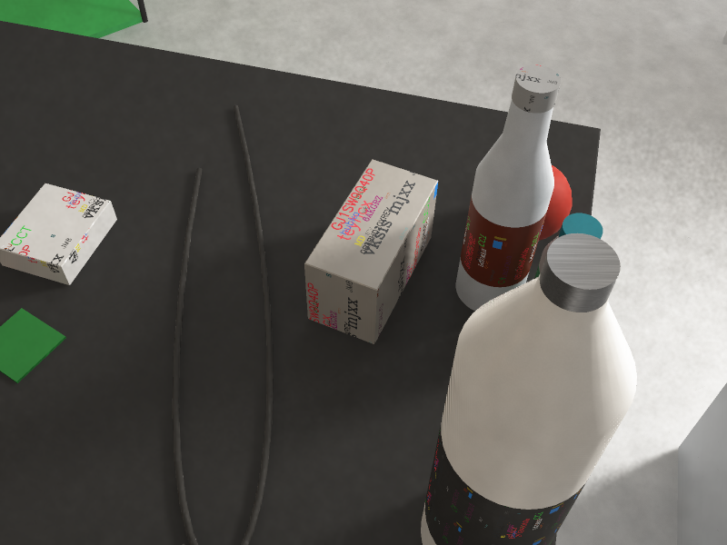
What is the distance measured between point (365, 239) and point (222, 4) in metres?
1.643

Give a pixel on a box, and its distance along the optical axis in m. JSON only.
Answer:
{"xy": [370, 251], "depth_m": 0.629}

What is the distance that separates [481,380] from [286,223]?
1.364 ft

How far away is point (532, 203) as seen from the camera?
0.579m

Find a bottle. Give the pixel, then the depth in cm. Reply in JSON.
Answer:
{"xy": [531, 403], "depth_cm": 35.2}

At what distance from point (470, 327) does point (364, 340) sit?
0.939 feet

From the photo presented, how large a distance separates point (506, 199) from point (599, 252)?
0.840 feet

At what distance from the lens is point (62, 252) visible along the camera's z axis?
0.687 metres

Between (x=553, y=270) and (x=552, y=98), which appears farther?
(x=552, y=98)

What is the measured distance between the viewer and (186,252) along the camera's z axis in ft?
2.356

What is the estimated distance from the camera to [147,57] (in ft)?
2.970

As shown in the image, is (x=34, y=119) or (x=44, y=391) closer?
(x=44, y=391)

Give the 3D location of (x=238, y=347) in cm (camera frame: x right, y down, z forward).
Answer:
(-10.5, 6.3, 66.2)

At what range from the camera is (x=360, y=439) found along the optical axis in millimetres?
611

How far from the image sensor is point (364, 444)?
1.996 ft

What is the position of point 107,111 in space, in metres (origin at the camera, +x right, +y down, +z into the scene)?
(-0.276, -0.174, 0.846)

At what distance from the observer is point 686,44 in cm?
200.7

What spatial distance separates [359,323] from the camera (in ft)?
2.136
